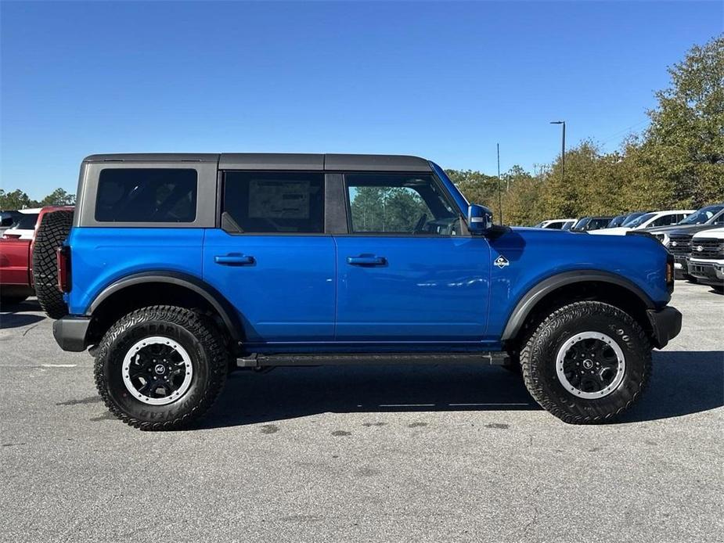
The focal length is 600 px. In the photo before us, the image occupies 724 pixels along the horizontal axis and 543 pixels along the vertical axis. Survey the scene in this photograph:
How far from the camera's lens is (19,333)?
8.20 m

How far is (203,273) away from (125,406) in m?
1.09

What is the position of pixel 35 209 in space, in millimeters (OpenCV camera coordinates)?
(-6349, -1210, 11633)

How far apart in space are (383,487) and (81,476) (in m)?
1.76

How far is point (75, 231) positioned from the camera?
169 inches

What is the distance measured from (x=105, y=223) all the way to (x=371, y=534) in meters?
2.89

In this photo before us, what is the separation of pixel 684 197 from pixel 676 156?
7.09ft

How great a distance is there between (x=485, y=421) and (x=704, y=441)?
1.45m

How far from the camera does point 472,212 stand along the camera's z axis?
14.0ft

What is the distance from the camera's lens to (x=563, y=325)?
4.32 metres

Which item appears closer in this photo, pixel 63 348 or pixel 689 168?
pixel 63 348

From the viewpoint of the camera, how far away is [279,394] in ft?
17.1

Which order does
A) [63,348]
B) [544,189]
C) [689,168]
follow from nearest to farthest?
[63,348] < [689,168] < [544,189]

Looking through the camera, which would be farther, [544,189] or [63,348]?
[544,189]

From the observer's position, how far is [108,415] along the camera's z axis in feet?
15.2

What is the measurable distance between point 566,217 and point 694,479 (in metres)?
36.5

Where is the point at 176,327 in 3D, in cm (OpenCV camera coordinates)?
(-130, 39, 420)

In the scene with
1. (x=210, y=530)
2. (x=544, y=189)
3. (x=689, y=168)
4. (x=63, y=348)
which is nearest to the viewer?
(x=210, y=530)

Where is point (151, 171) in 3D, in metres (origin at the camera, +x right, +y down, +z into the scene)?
(-1.56, -0.74, 4.43)

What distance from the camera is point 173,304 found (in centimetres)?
446

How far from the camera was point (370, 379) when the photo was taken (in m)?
5.70

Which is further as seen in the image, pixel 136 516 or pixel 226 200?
pixel 226 200

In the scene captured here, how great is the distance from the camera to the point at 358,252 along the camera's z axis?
169 inches
